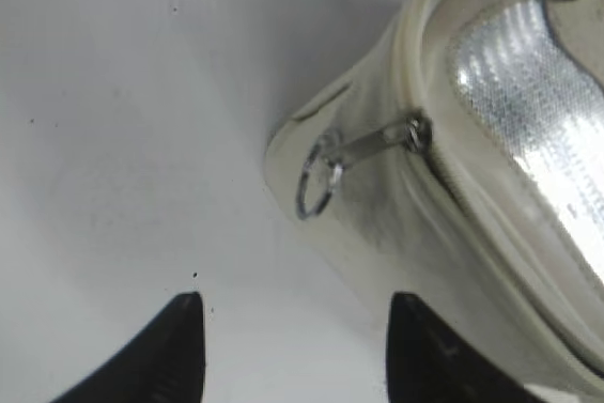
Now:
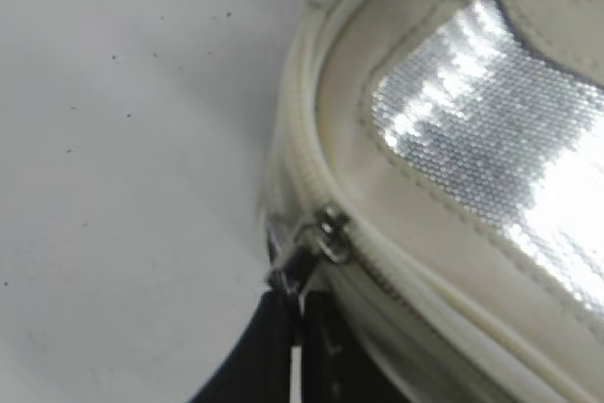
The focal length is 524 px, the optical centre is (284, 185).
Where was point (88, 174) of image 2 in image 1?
[131, 58]
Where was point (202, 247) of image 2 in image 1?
[217, 148]
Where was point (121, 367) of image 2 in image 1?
[129, 227]
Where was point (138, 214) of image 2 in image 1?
[169, 105]
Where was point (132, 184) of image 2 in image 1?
[168, 78]
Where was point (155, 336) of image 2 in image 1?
[163, 210]
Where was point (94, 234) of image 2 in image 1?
[127, 111]
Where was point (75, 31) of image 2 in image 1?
out of view
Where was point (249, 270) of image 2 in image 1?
[252, 178]
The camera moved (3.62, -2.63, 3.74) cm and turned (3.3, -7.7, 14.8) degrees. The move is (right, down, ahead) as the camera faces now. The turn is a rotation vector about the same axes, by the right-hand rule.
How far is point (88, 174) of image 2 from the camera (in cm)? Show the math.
In image 1: (131, 58)
Lens distortion: small
With the camera's turn undone = (131, 58) rotated by (-3.3, 7.7, -14.8) degrees = (183, 125)
Parallax in x = 183 - 88 = 95 px
Pixels from centre = 183 - 284 = -101 px
Depth = (focal length · move right - pixels from centre · move ahead) / parallax = (524 · 3.62 - (-101) · 3.74) / 95 = (1896.88 - (-377.74)) / 95 = 2274.62 / 95 = 23.9 cm
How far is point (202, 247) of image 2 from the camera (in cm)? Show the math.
In image 1: (217, 148)
Lens distortion: small
With the camera's turn undone = (217, 148) rotated by (-3.3, 7.7, -14.8) degrees = (284, 187)
Parallax in x = 284 - 202 = 82 px
Pixels from centre = 284 - 284 = 0 px
Depth = (focal length · move right - pixels from centre · move ahead) / parallax = (524 · 3.62 - 0 · 3.74) / 82 = (1896.88 - 0) / 82 = 1896.88 / 82 = 23.1 cm
